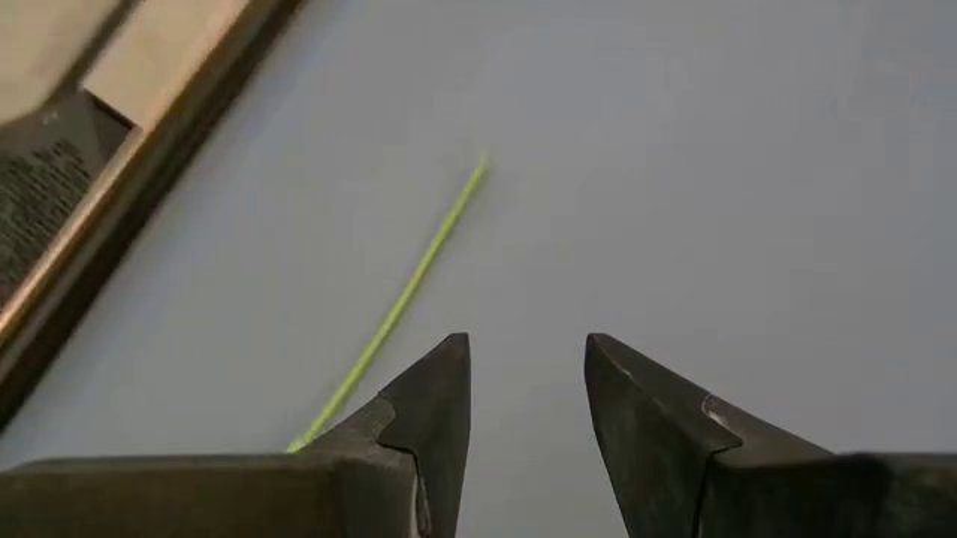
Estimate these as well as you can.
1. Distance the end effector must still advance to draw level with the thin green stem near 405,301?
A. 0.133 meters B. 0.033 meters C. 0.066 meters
A.
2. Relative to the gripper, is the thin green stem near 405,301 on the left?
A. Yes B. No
A.
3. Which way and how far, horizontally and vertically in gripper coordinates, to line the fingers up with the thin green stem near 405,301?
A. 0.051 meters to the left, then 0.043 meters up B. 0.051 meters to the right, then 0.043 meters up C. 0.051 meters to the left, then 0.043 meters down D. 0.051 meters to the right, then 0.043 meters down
C.
